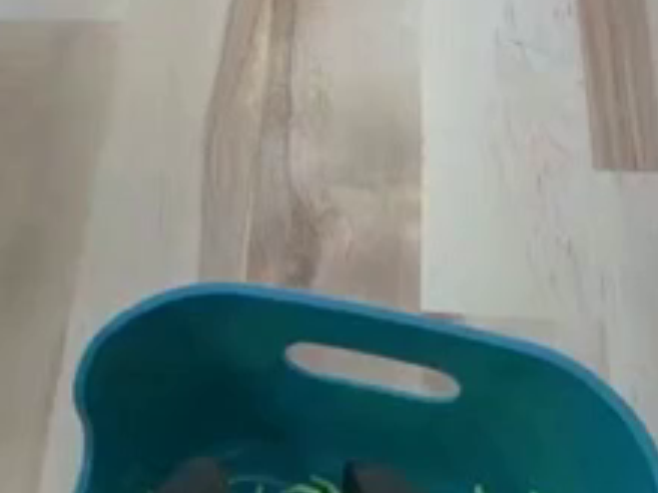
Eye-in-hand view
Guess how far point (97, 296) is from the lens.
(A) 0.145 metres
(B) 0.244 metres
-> B
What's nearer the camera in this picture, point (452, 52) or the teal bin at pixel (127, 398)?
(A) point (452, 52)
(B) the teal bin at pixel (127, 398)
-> B
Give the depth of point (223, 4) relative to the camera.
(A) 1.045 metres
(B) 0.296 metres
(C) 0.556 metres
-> B
